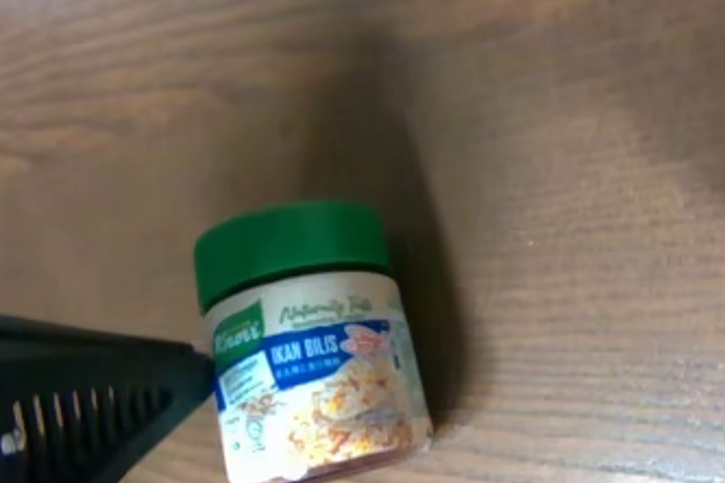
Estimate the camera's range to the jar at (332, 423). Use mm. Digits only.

204

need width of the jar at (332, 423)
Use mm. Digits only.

60

